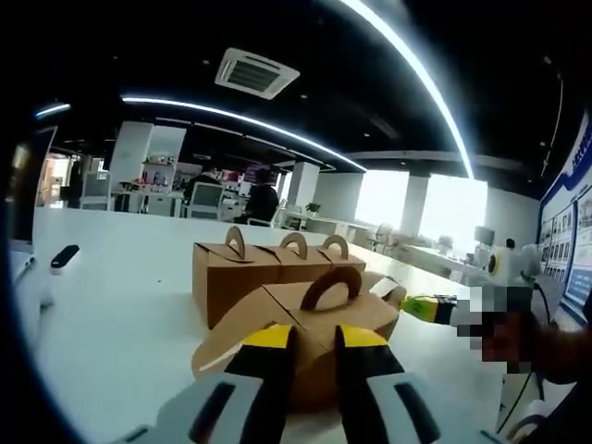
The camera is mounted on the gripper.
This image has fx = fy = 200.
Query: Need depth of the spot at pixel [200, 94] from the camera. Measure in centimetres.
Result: 219 cm
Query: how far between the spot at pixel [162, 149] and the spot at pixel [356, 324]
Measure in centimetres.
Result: 412 cm
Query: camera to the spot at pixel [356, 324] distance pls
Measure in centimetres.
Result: 13 cm
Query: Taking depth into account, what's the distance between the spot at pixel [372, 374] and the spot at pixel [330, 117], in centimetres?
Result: 364 cm
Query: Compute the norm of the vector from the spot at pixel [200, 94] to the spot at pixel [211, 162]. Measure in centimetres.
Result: 279 cm
